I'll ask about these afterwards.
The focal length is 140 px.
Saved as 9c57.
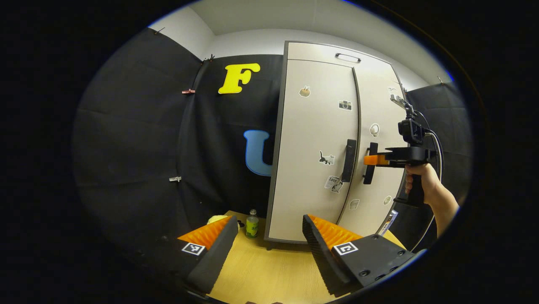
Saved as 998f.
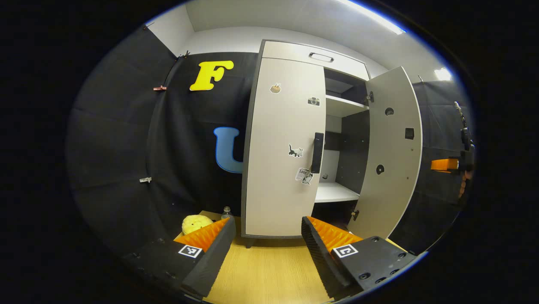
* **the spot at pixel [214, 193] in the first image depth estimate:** 89.7 cm
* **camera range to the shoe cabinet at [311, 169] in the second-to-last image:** 41.4 cm
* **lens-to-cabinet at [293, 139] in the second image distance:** 45.4 cm
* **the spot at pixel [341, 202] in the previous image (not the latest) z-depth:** 40.5 cm
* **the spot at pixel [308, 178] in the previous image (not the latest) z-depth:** 41.9 cm
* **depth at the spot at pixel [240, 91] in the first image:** 80.8 cm
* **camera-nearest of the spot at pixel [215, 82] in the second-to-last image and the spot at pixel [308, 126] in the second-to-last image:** the spot at pixel [308, 126] in the second-to-last image
